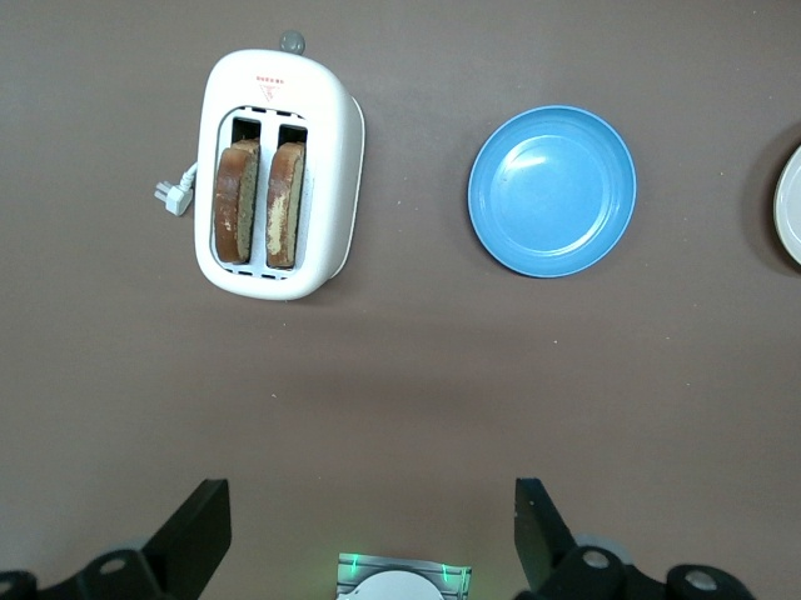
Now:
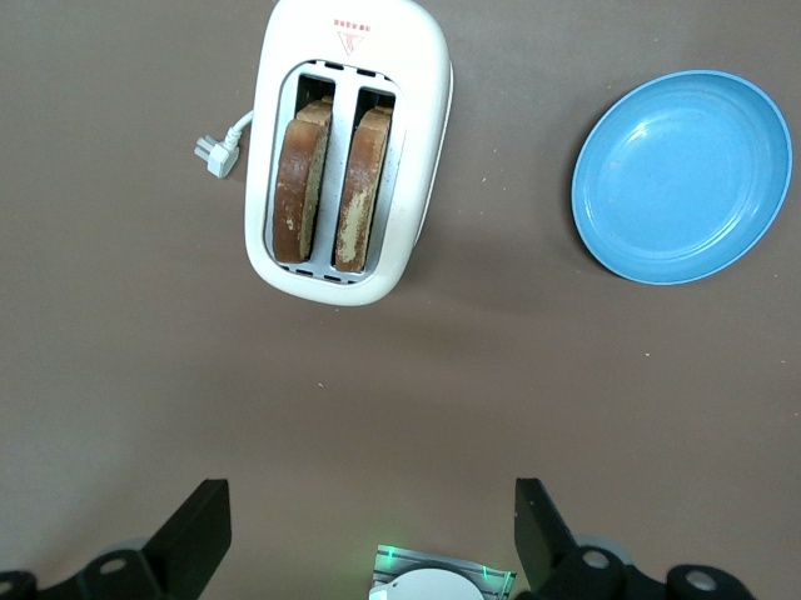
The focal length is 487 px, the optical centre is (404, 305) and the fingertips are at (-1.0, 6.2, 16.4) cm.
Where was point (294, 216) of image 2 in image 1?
[231, 219]
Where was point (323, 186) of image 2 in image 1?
[256, 202]
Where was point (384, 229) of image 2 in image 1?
[306, 232]
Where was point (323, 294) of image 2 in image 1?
[261, 290]
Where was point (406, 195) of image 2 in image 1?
[322, 204]
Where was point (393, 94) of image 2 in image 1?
[305, 128]
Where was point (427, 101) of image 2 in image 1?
[332, 133]
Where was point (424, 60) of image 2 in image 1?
[326, 101]
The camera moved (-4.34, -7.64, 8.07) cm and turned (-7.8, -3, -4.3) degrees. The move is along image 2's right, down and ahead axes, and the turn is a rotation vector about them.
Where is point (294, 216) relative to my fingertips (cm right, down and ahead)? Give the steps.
Same point in image 1: (231, 219)
Lens distortion: small
Without the rotation = (231, 219) rotated by (7.8, 3, 4.3) degrees = (263, 138)
Shift in y = 138 − 216 = -78 px
Pixels from centre = 138 − 305 = -167 px
Depth = (focal length × move down − pixels from centre × move ahead) ÷ shift = (487 × (-7.64) − (-167) × 8.07) ÷ (-78) = (-3720.68 − (-1347.69)) ÷ (-78) = -2372.99 ÷ (-78) = 30.4 cm
Right of the camera = (x − centre x) × depth ÷ focal length = (294 − 404) × 30.4 ÷ 487 = -6.9 cm
Down from the camera = (y − centre y) × depth ÷ focal length = (216 − 305) × 30.4 ÷ 487 = -5.6 cm
Offset = (right, down, depth) − fingertips = (-6.9, -5.6, 30.4) − (-1.0, 6.2, 16.4) = (-5.9, -11.8, 14.0) cm
Between the fingers? no
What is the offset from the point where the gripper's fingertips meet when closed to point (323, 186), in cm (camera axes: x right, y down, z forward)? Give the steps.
Same point in image 1: (256, 202)
Lens distortion: small
Without the rotation = (256, 202) rotated by (7.8, 3, 4.3) degrees = (289, 122)
Shift in y = 122 − 186 = -64 px
Pixels from centre = 122 − 305 = -183 px
Depth = (focal length × move down − pixels from centre × move ahead) ÷ shift = (487 × (-7.64) − (-183) × 8.07) ÷ (-64) = (-3720.68 − (-1476.81)) ÷ (-64) = -2243.87 ÷ (-64) = 35.1 cm
Right of the camera = (x − centre x) × depth ÷ focal length = (323 − 404) × 35.1 ÷ 487 = -5.8 cm
Down from the camera = (y − centre y) × depth ÷ focal length = (186 − 305) × 35.1 ÷ 487 = -8.6 cm
Offset = (right, down, depth) − fingertips = (-5.8, -8.6, 35.1) − (-1.0, 6.2, 16.4) = (-4.8, -14.8, 18.7) cm
Between the fingers? no
